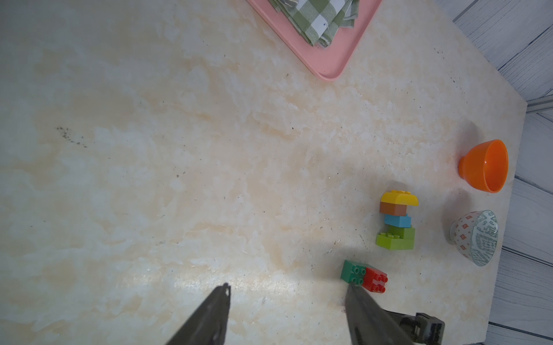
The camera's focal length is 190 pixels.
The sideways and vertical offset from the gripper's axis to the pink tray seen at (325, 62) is 65 millimeters right and 108 millimeters up.
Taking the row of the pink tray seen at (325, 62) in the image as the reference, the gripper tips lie below it.
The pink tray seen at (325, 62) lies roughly 305 millimeters from the fingertips.
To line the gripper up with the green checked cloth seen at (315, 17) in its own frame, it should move 45 millimeters right and 160 millimeters up.
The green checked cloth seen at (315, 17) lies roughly 323 millimeters from the fingertips.
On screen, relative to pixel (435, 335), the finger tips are higher.
